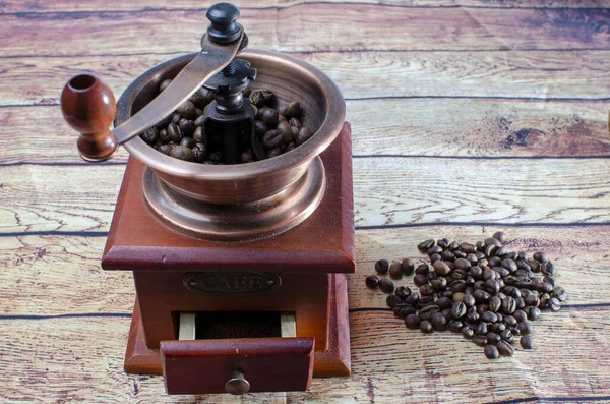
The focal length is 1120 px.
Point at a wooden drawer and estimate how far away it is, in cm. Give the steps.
Position in the image: (236, 362)
Edge pixels: (163, 362), (311, 360)
Size in pixels = sqrt((311 - 163)^2 + (362 - 360)^2) = 148 px
Physical size ≈ 8.1 cm
Distance from the camera = focal length * physical size / size in pixels = 1120 * 8.1 / 148 = 61.3 cm
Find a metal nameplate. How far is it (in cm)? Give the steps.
Position in the image: (232, 283)
Edge pixels: (183, 281), (281, 283)
Size in pixels = sqrt((281 - 183)^2 + (283 - 281)^2) = 98 px
Physical size ≈ 5.5 cm
Distance from the camera = focal length * physical size / size in pixels = 1120 * 5.5 / 98 = 62.9 cm
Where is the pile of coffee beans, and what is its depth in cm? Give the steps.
Position in the image: (474, 291)
Edge pixels: (366, 281), (563, 299)
Size in pixels = sqrt((563 - 366)^2 + (299 - 281)^2) = 198 px
Physical size ≈ 12.8 cm
Distance from the camera = focal length * physical size / size in pixels = 1120 * 12.8 / 198 = 72.4 cm
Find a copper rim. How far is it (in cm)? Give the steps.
Position in the image: (247, 168)
Edge pixels: (125, 143), (345, 109)
Size in pixels = sqrt((345 - 125)^2 + (143 - 109)^2) = 223 px
Physical size ≈ 11.7 cm
Distance from the camera = focal length * physical size / size in pixels = 1120 * 11.7 / 223 = 58.8 cm
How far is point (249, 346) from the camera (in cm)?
60.6
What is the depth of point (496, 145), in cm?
87.0
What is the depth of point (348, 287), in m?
0.746
